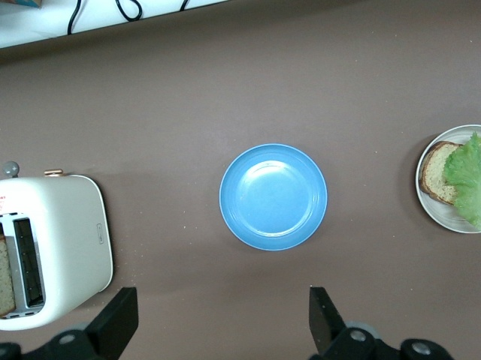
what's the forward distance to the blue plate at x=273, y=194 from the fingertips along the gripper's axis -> 0.391 meters.
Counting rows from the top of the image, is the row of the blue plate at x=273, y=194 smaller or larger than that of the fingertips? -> Smaller.
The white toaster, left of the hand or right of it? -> Left.
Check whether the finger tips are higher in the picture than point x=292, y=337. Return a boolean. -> True.
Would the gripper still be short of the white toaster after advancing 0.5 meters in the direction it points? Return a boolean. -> False
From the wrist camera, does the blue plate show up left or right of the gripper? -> Right.
